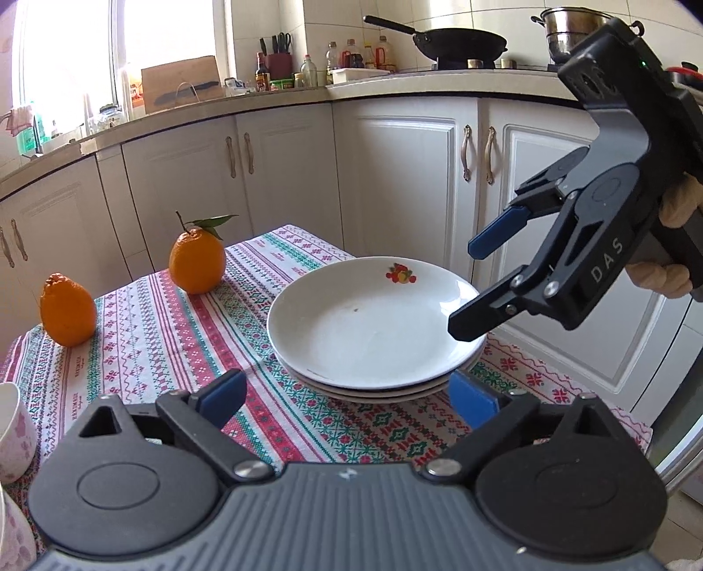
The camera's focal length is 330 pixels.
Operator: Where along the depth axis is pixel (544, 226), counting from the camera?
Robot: The camera is 25.0 in from pixel (544, 226).
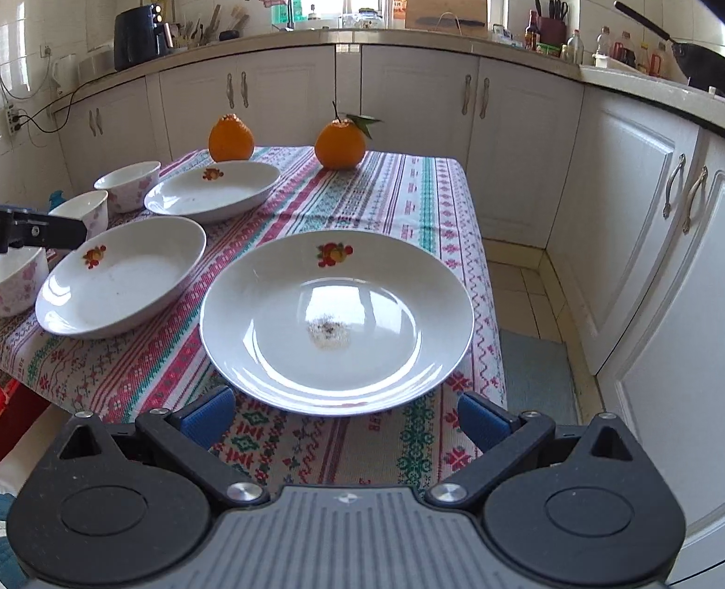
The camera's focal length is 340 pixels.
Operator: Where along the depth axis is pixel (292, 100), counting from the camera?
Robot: The camera is 42.0 in from pixel (292, 100).
